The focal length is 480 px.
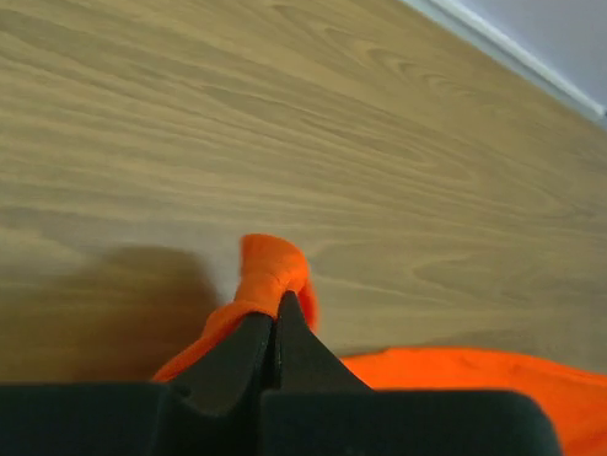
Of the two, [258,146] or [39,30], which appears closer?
[39,30]

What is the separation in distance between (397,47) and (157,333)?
30.8 centimetres

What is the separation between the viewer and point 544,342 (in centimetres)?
51.8

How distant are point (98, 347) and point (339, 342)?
162 mm

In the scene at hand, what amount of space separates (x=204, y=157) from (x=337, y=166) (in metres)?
0.11

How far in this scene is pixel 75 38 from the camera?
0.25 metres

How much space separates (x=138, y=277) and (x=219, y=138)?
97 millimetres

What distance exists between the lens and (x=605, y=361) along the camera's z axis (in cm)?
61.3

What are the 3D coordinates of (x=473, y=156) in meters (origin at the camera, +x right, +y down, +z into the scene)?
(0.165, -0.069, 0.469)

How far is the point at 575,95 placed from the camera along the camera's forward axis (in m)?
0.67

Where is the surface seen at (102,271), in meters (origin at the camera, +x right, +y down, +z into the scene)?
(-0.102, 0.022, 0.241)

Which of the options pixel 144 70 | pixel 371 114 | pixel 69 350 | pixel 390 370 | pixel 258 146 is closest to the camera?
pixel 69 350

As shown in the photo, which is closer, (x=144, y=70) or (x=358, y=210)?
(x=144, y=70)

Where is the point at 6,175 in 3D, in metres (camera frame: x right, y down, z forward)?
(-0.137, -0.024, 0.219)

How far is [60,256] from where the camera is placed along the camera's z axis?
22.9 centimetres

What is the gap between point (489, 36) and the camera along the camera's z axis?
0.54 meters

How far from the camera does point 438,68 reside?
44.9 centimetres

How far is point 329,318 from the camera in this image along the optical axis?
330 mm

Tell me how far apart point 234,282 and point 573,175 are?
1.687ft

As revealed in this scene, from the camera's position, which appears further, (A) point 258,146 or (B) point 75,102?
(A) point 258,146

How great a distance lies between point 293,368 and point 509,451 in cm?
5.9

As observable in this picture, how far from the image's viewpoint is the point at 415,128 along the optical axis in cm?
41.7

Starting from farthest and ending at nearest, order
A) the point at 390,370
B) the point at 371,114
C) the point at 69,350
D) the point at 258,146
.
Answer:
the point at 371,114 → the point at 390,370 → the point at 258,146 → the point at 69,350
